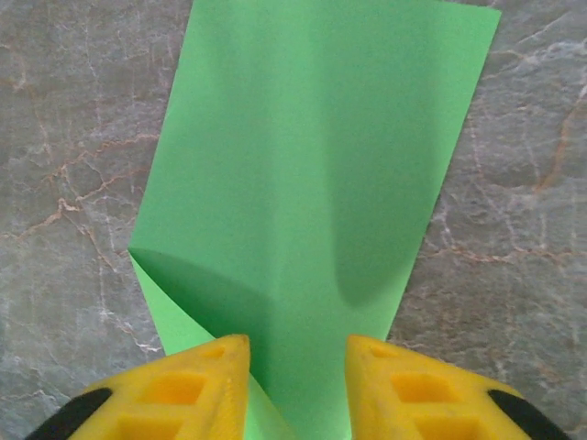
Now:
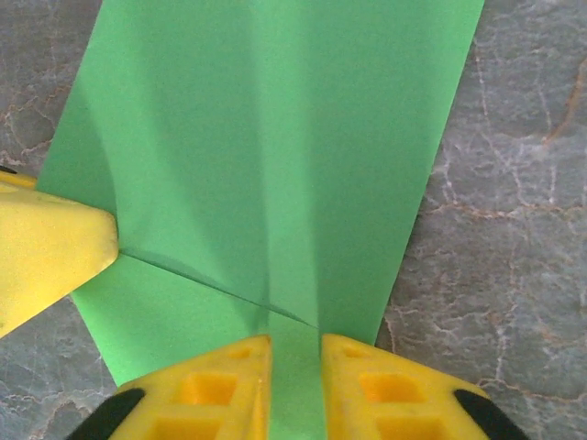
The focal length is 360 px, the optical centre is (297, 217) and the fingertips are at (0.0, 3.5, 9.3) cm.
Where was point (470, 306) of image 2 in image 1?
[470, 342]
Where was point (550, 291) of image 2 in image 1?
[545, 329]
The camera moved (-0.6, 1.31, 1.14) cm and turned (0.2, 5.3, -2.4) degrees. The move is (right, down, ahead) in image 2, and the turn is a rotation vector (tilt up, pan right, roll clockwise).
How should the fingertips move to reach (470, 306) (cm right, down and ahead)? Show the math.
In image 1: (470, 342)
Lens distortion: small
Corrected for the turn = (470, 342) rotated by (-0.2, -5.3, 2.4) degrees = (426, 345)
Shift in x = 426 - 470 = -44 px
Pixels from centre = 426 - 297 = 129 px
Depth = (focal length × move right - pixels from centre × move ahead) / shift = (360 × (-0.6) - 129 × 1.14) / (-44) = (-216 - 147.06) / (-44) = -363.06 / (-44) = 8.3 cm
Right of the camera = (x - centre x) × depth / focal length = (470 - 297) × 8.3 / 360 = 4.0 cm
Down from the camera = (y - centre y) × depth / focal length = (306 - 217) × 8.3 / 360 = 2.1 cm
From the fingertips = (right, down, depth) - fingertips = (4.0, 2.1, 8.3) - (0.0, 3.5, 9.3) = (4.0, -1.4, -1.0) cm
Would closing now pinch that exact spot? maybe
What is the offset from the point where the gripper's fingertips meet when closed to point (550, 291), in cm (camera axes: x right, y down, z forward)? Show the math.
In image 1: (545, 329)
Lens distortion: small
Corrected for the turn = (545, 329) rotated by (-0.2, -5.3, 2.4) degrees = (494, 333)
Shift in x = 494 - 550 = -56 px
Pixels from centre = 494 - 297 = 197 px
Depth = (focal length × move right - pixels from centre × move ahead) / shift = (360 × (-0.6) - 197 × 1.14) / (-56) = (-216 - 224.58) / (-56) = -440.58 / (-56) = 7.9 cm
Right of the camera = (x - centre x) × depth / focal length = (550 - 297) × 7.9 / 360 = 5.6 cm
Down from the camera = (y - centre y) × depth / focal length = (291 - 217) × 7.9 / 360 = 1.6 cm
From the fingertips = (right, down, depth) - fingertips = (5.6, 1.6, 7.9) - (0.0, 3.5, 9.3) = (5.6, -1.9, -1.4) cm
Would closing now pinch that exact spot? no
